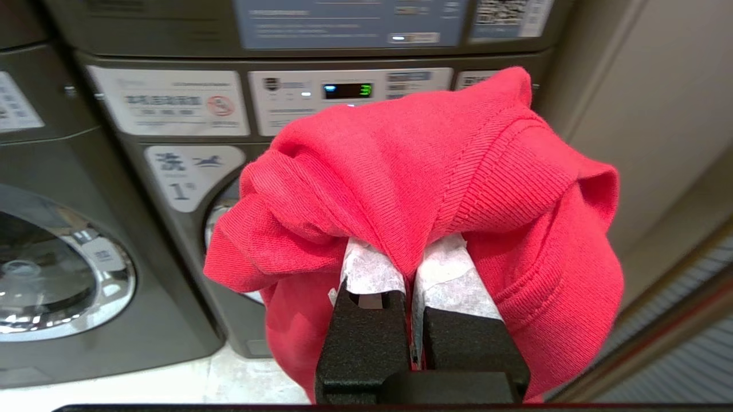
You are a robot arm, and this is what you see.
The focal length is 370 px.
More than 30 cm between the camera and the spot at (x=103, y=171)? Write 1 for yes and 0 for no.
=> 1
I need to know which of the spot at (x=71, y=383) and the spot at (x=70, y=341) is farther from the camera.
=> the spot at (x=71, y=383)
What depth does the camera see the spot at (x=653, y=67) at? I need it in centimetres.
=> 56.4 cm
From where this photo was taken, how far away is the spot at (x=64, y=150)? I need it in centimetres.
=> 58.9 cm
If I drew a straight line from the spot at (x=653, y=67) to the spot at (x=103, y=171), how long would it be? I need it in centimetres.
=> 91.4 cm
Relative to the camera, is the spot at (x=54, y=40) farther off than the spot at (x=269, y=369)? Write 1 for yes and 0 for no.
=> 0
